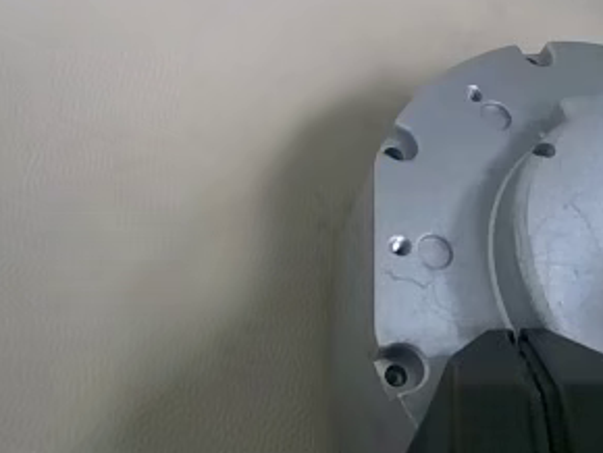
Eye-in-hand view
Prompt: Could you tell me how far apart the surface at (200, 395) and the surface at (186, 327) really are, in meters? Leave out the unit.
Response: 0.011

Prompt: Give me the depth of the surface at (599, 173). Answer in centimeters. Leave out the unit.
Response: 11.5

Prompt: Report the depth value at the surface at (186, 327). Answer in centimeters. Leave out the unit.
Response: 12.4

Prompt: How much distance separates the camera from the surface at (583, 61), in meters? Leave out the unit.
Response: 0.136

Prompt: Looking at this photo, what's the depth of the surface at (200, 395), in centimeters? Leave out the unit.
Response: 12.0

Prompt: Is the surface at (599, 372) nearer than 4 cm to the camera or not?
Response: no

